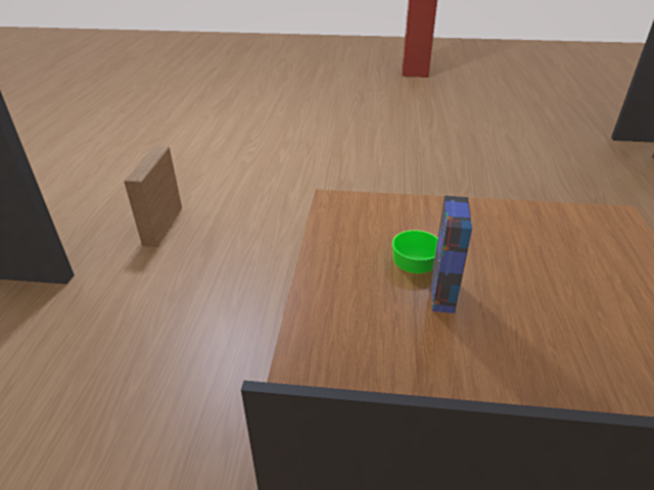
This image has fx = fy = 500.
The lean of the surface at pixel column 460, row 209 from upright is 90°.
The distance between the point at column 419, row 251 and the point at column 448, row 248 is 28.1 cm.
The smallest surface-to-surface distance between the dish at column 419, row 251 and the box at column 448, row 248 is 1.3 cm.
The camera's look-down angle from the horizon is 37°.
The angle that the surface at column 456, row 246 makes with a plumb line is 0°.
